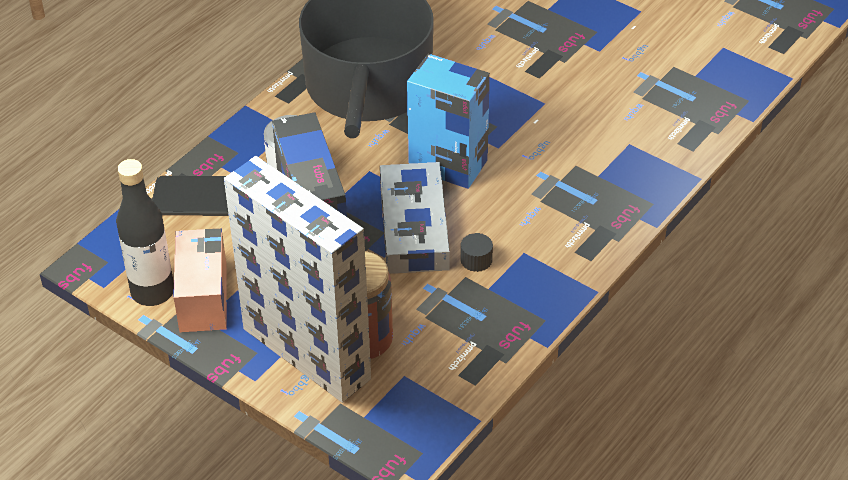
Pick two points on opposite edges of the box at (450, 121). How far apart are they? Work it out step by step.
Actual size ≈ 11.3 cm
Opposite edges: (408, 120), (488, 122)
Size in the image = √((488 − 408)² + (122 − 120)²) = 80 px
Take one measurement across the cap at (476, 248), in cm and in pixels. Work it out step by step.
Actual size ≈ 5.2 cm
Opposite edges: (476, 233), (476, 271)
Size in the image = 271 − 233 = 38 px
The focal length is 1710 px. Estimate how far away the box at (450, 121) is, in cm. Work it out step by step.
Distance from the camera = focal length × actual size / size in the image = 1710 × 11.3 / 80 = 241.5 cm
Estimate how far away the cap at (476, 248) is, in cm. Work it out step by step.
Distance from the camera = focal length × actual size / size in the image = 1710 × 5.2 / 38 = 234.0 cm
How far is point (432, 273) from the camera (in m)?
2.346
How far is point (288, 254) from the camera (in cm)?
206.7
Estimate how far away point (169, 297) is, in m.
2.317
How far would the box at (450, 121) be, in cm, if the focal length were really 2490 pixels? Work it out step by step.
Distance from the camera = focal length × actual size / size in the image = 2490 × 11.3 / 80 = 351.7 cm
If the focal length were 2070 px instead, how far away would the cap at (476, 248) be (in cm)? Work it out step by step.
Distance from the camera = focal length × actual size / size in the image = 2070 × 5.2 / 38 = 283.3 cm
